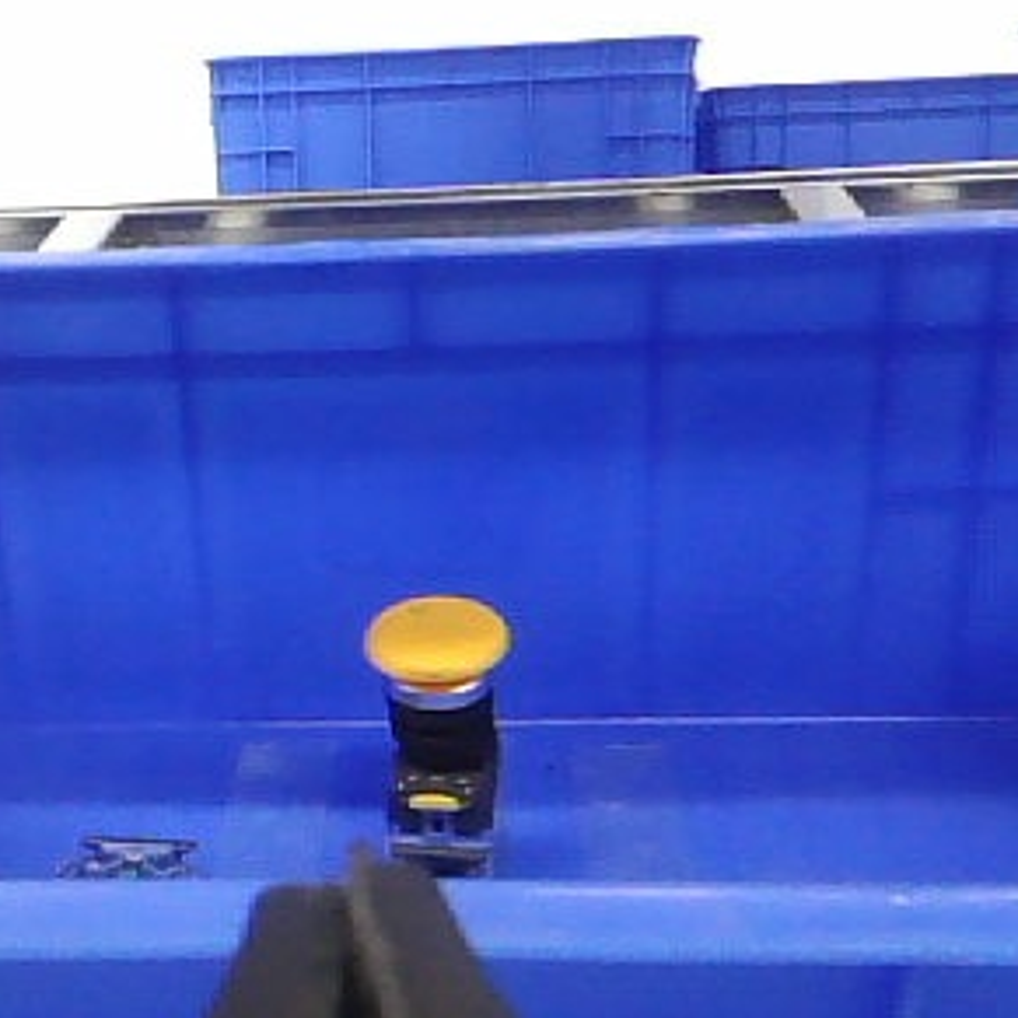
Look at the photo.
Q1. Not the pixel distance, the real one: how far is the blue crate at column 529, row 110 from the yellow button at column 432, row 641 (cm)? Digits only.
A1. 116.3

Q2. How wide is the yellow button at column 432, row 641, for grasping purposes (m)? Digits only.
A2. 0.038

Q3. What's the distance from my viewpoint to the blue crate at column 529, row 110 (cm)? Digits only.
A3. 153.6

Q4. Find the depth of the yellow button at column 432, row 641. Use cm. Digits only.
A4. 45.8

